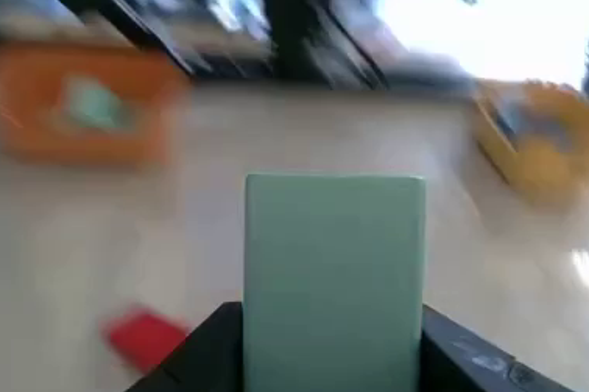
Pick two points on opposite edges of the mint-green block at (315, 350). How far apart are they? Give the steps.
True size ≈ 3.0 cm
Edges: (244, 349), (418, 353)
Apparent size = √((418 - 244)² + (353 - 349)²) = 174 px
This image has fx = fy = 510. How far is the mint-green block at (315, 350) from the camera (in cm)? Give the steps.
Distance = focal length · true size / apparent size = 510 · 3.0 / 174 = 8.8 cm
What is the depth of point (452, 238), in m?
0.410
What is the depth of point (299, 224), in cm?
8.6
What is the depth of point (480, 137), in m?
0.521
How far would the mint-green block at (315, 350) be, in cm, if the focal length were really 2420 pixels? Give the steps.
Distance = focal length · true size / apparent size = 2420 · 3.0 / 174 = 41.7 cm
